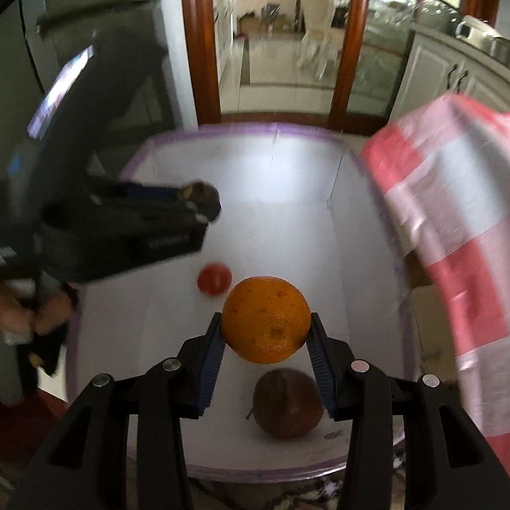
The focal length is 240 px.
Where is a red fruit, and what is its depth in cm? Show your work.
Location: (215, 277)
Opposite edges: (197, 279), (231, 279)
Span in the image = 231 − 197 = 34 px
Actual span ≈ 3.8 cm
Distance from the camera = focal length × actual span / span in the image = 240 × 3.8 / 34 = 26.8 cm
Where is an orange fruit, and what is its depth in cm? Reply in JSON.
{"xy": [265, 325], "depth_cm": 9.6}
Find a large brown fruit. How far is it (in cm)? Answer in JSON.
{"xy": [287, 404], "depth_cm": 17.4}
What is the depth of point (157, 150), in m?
0.253
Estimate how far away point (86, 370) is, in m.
0.145
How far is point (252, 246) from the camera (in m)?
0.307
